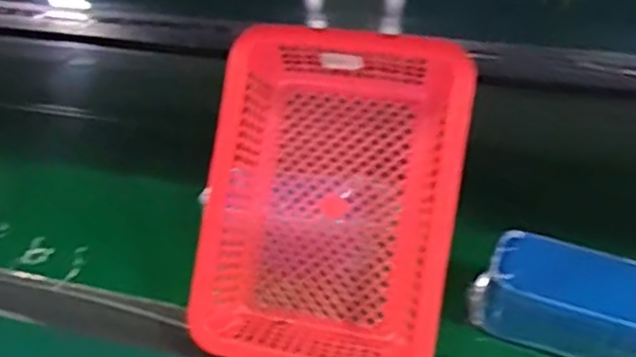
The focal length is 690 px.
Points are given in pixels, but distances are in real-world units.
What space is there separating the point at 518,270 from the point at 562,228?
563 mm

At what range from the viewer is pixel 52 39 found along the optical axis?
826mm

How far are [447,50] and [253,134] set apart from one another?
0.474 feet

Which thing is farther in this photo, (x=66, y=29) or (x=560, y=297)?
(x=66, y=29)

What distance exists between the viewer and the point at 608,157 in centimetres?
99.2

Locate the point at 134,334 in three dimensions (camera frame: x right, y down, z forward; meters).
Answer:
(-0.134, 0.114, 0.488)

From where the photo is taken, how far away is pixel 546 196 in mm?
1004

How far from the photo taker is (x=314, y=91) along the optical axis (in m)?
0.511

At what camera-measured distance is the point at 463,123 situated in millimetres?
440

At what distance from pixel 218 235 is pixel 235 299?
0.208 ft

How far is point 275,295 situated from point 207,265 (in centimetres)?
7.0

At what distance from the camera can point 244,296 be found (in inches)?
19.55

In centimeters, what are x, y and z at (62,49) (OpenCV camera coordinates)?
(-32.2, -16.4, 84.1)

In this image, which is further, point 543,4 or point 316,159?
point 543,4

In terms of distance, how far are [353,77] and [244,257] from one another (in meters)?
0.150

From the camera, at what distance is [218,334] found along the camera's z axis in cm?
45.3

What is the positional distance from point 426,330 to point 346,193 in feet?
0.384

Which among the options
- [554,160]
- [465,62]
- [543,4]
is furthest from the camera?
[543,4]

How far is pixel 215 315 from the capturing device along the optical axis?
1.493ft

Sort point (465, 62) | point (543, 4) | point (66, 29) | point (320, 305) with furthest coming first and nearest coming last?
point (543, 4), point (66, 29), point (320, 305), point (465, 62)

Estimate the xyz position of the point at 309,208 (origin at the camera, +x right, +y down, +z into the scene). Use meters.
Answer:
(-0.007, 0.022, 0.503)

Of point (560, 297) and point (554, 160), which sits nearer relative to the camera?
point (560, 297)

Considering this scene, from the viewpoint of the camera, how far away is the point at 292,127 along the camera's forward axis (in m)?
0.509
